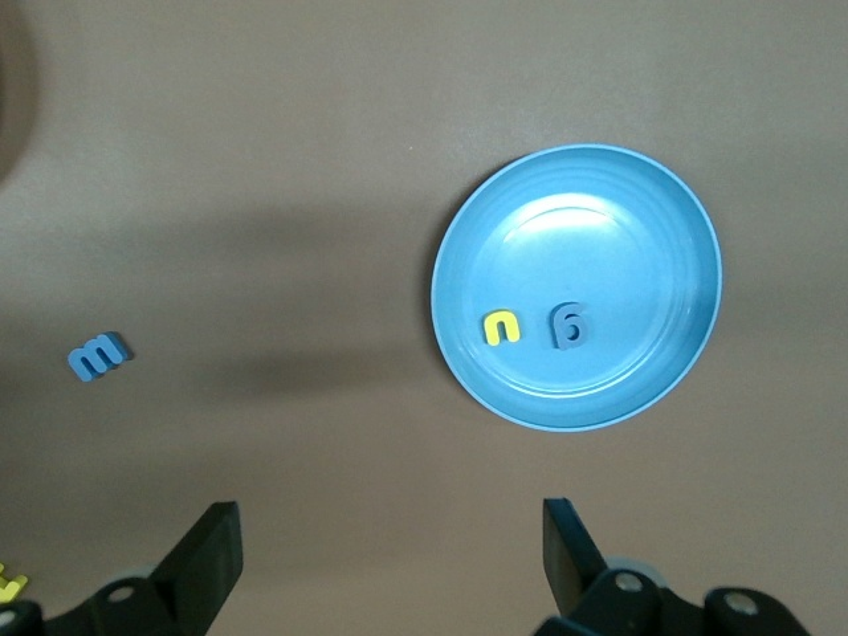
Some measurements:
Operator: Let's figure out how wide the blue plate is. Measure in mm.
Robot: It measures about 197 mm.
